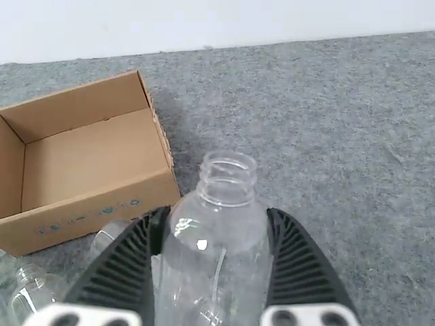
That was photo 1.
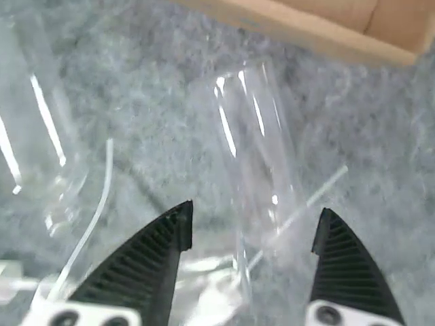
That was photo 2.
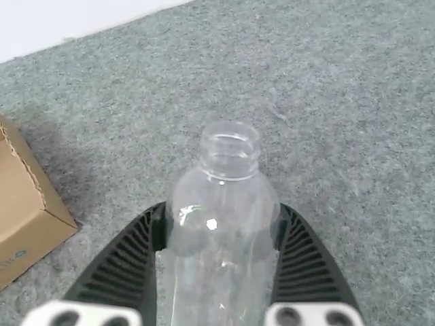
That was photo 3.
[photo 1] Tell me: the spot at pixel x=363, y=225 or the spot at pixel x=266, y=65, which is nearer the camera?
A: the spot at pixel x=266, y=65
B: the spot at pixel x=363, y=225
B
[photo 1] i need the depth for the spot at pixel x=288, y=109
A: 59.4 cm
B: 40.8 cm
B
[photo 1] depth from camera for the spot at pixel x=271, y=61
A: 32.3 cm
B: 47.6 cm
B
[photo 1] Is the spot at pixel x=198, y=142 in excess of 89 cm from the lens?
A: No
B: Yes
A
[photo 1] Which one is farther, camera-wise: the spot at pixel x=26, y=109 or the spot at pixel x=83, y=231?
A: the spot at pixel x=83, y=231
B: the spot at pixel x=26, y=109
B
